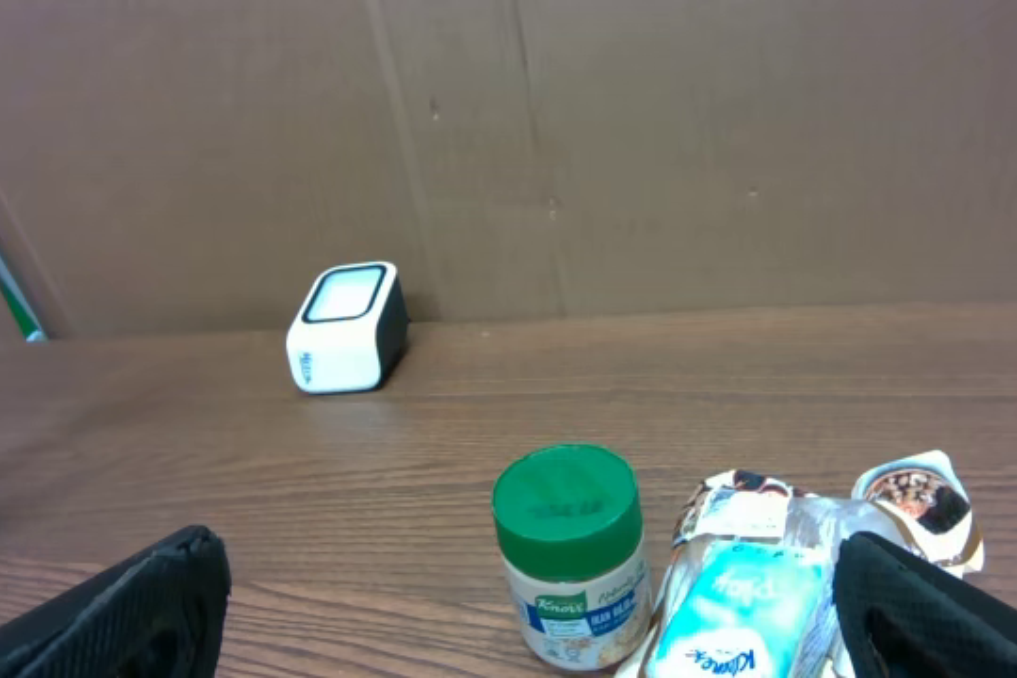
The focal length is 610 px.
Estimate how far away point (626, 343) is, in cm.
57.8
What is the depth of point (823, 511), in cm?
27.6
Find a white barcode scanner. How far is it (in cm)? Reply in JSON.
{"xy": [347, 338], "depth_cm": 55.5}
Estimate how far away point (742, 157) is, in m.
0.552
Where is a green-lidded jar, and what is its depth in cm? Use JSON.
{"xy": [564, 498], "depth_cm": 26.4}
